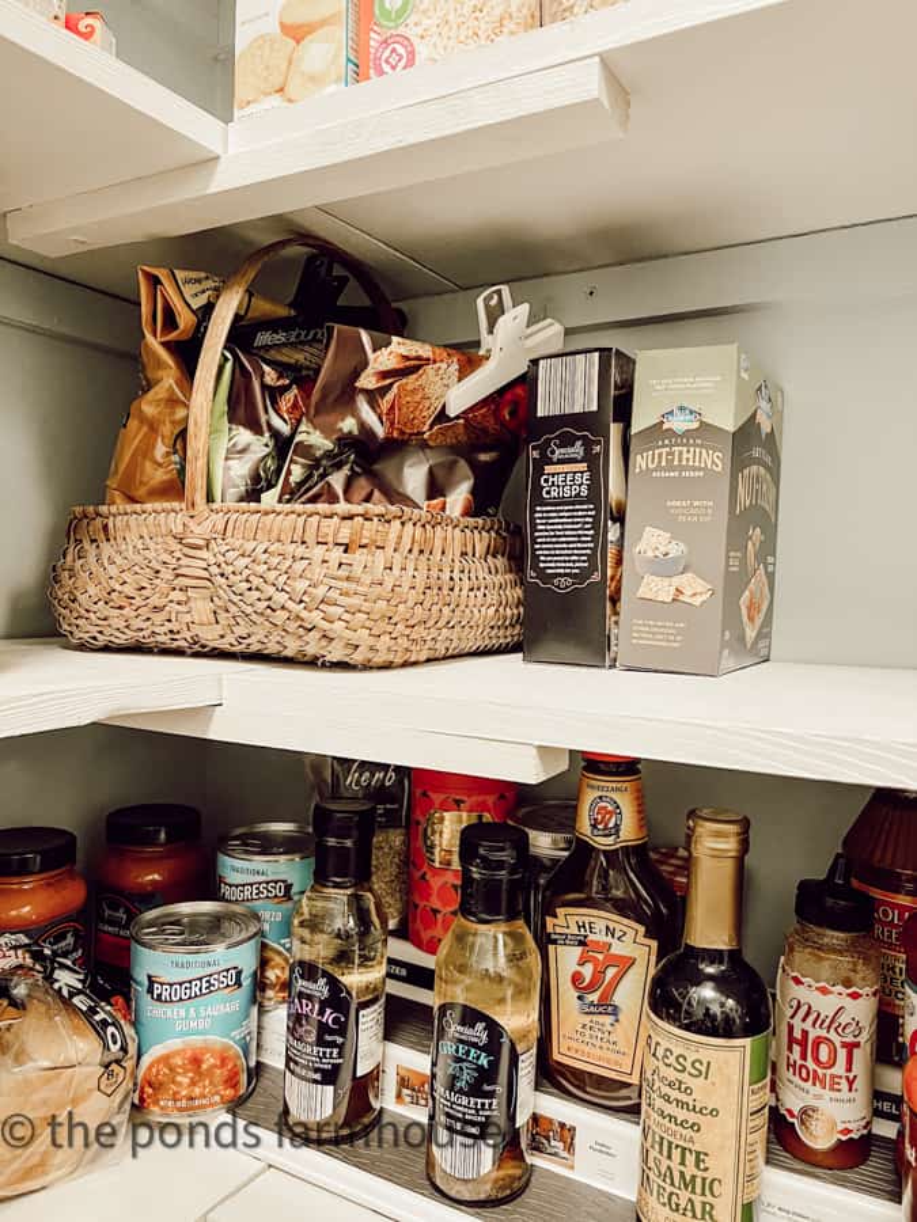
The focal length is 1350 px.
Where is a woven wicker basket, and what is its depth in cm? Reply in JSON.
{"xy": [283, 565], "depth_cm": 77.5}
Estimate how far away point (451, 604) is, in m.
0.83
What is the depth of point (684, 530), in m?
0.79
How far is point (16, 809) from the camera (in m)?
0.96
